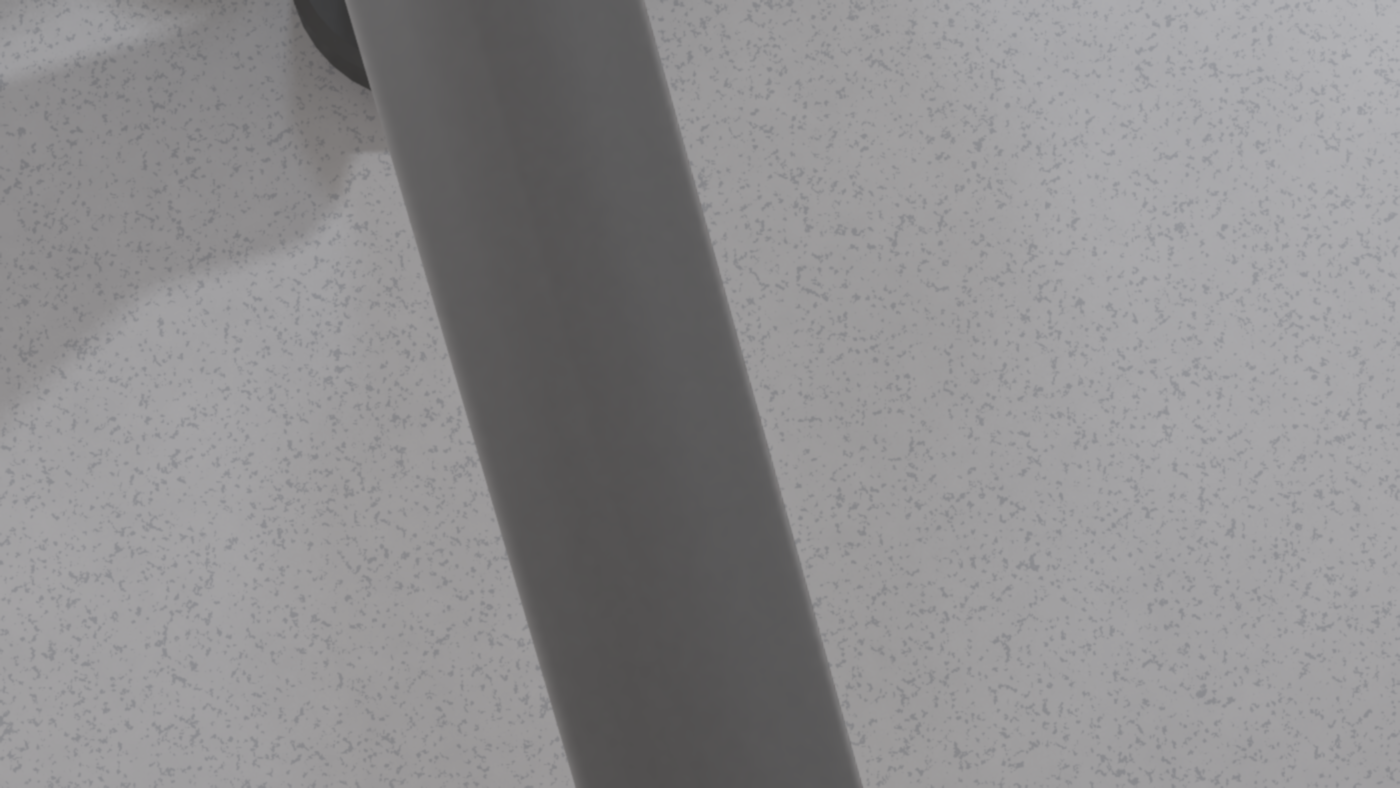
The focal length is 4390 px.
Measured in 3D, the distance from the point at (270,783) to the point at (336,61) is 0.2 m.
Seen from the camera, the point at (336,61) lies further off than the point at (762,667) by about 0.5 m.
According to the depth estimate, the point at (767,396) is 1.3 m from the camera.
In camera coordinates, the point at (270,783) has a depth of 1.3 m.
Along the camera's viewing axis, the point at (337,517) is 1.3 m out.
